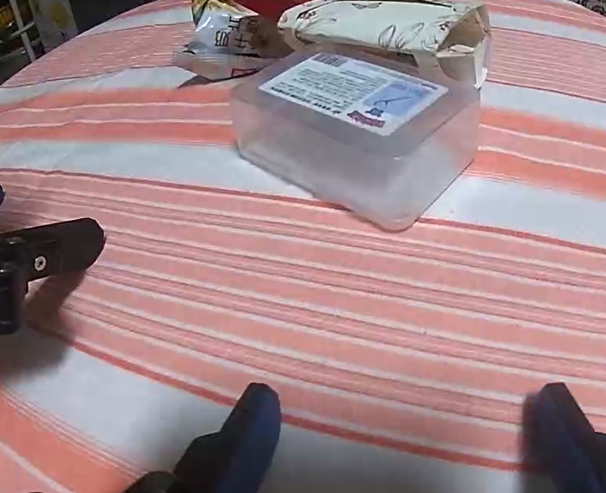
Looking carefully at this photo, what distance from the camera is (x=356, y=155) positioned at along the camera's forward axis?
14.7 centimetres

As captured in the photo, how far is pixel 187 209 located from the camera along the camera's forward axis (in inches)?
7.40

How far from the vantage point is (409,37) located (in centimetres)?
17.1

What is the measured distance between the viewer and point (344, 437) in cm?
11.8

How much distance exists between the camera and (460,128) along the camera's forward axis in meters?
0.152

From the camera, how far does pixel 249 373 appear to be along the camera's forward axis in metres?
0.136

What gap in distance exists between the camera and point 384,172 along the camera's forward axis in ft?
0.475

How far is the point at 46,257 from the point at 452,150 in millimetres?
152

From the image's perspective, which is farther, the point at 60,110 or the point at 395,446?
the point at 60,110

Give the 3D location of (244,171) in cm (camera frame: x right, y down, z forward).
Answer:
(-2.6, -3.2, 19.7)

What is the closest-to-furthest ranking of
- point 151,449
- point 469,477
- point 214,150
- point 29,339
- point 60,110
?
1. point 469,477
2. point 151,449
3. point 29,339
4. point 214,150
5. point 60,110

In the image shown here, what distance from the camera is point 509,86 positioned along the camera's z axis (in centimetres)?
20.6

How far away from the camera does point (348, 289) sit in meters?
0.147

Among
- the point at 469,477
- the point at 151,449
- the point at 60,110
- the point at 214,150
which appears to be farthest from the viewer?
the point at 60,110

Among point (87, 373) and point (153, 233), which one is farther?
point (153, 233)

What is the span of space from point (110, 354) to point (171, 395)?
3.1 centimetres

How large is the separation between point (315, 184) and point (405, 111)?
4.6cm

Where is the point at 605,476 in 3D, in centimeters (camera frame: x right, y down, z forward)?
(5.6, 4.5, 6.6)

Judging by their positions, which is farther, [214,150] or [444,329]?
[214,150]

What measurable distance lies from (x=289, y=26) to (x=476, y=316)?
15.5cm

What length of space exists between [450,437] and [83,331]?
0.438ft

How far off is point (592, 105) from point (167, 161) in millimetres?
211

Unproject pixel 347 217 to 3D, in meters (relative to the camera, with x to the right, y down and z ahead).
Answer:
(0.016, -0.011, 0.167)
